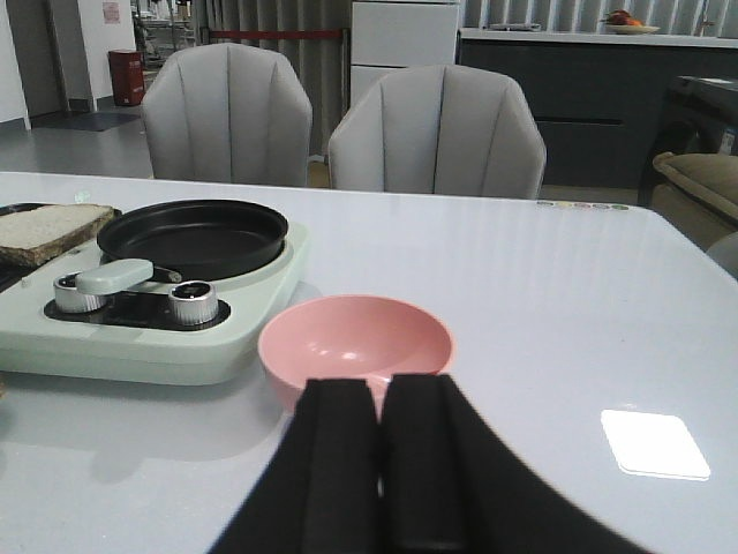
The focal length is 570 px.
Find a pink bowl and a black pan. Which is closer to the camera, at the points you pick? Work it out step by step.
Pink bowl: at (347, 335), depth ≈ 43.8 cm
Black pan: at (201, 239), depth ≈ 55.3 cm
Depths: 43.8 < 55.3
Closer: pink bowl
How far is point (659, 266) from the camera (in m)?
0.673
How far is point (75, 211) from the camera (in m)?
0.576
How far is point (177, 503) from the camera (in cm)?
33.1
